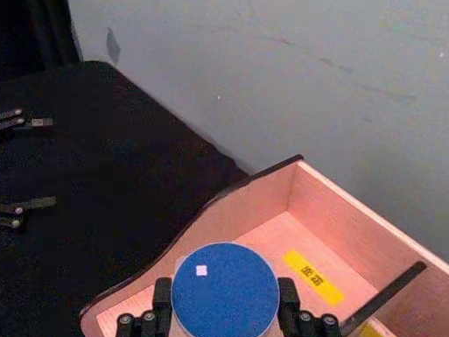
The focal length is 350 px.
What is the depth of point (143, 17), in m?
0.536
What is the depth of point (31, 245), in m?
0.379
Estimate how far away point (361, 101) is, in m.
0.288
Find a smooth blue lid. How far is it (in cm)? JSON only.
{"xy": [224, 294], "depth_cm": 14.5}
